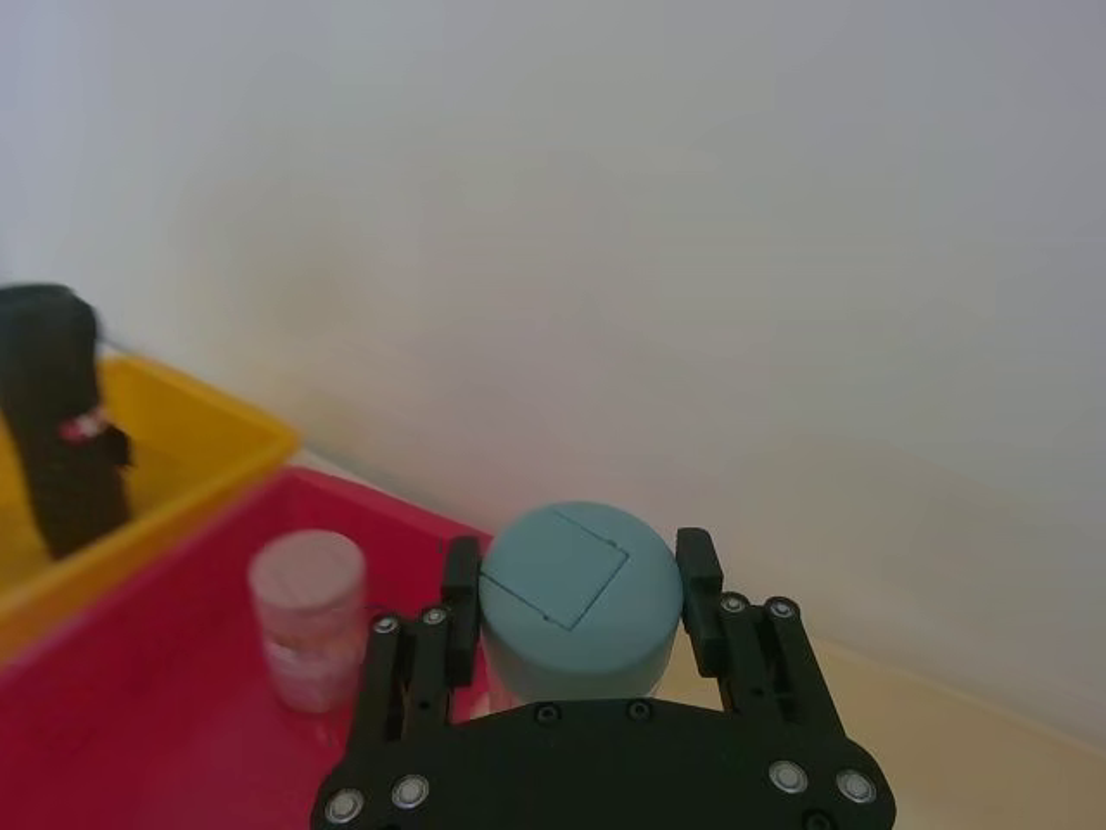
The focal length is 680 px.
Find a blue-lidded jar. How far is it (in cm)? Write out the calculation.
Pixel: (579, 597)
Endpoints: (481, 604), (681, 596)
Size in the image = sqrt((681 - 481)**2 + (604 - 596)**2) = 200 px
Real size ~ 4.7 cm
Distance from the camera = focal length * real size / size in the image = 680 * 4.7 / 200 = 16.0 cm
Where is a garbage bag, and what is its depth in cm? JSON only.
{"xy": [61, 450], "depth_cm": 36.8}
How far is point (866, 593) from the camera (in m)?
0.356
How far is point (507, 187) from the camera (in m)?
0.355
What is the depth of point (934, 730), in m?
0.330
